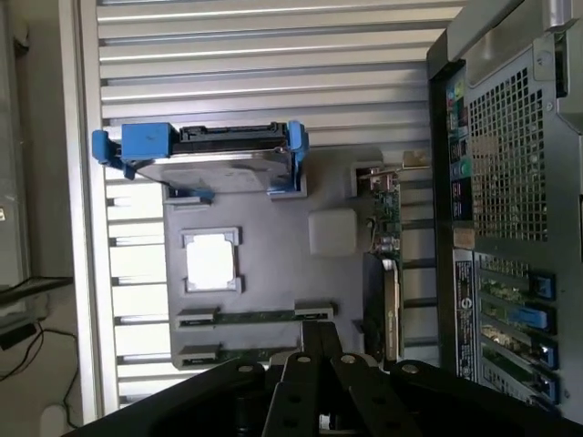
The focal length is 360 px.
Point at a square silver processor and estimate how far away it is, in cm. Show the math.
Pixel: (209, 248)
Opposite edges: (211, 229), (212, 291)
Size in pixels = √((212 − 211)² + (291 − 229)²) = 62 px
True size ≈ 5.9 cm
Distance from the camera = focal length × true size / size in pixels = 360 × 5.9 / 62 = 34.3 cm
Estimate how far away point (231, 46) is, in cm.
36.0
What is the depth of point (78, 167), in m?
0.357
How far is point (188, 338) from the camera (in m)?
0.349
